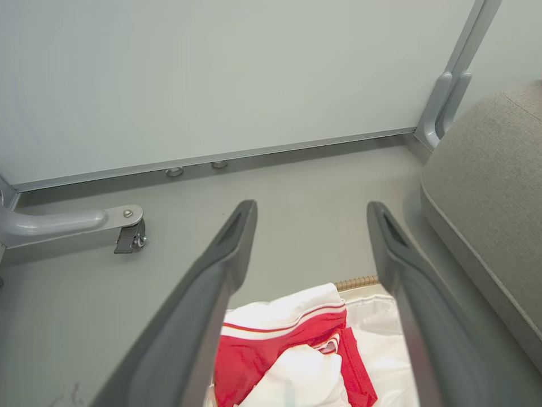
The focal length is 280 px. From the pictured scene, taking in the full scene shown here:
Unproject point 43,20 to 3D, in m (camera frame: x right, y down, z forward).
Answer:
(-0.304, -0.245, 0.374)

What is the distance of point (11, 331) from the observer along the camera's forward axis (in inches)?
17.94

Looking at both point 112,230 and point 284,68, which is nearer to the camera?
point 284,68

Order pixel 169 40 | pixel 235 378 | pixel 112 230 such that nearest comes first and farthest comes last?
pixel 235 378 → pixel 169 40 → pixel 112 230

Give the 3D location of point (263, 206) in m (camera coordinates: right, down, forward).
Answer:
(-0.014, 0.006, 0.621)

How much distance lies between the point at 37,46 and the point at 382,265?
0.532 m

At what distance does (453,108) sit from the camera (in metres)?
0.690

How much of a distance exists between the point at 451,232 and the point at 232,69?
48.8 cm

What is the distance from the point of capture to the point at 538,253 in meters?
0.316

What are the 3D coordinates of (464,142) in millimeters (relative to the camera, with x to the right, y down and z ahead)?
(315, -100, 406)

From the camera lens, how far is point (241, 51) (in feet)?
1.541

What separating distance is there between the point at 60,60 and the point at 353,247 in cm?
58.1

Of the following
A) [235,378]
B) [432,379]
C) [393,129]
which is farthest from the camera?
[393,129]

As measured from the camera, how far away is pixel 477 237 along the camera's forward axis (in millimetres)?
404

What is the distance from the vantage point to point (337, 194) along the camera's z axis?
652mm

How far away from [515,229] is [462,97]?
1.631 ft

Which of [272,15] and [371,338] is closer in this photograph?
[371,338]

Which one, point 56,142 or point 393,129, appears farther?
point 393,129

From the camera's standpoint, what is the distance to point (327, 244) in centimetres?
56.1

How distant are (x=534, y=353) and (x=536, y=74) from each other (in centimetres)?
78.8

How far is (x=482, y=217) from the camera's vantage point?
15.29 inches

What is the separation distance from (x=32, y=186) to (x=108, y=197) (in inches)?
5.08

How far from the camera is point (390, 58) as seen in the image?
1.801 ft
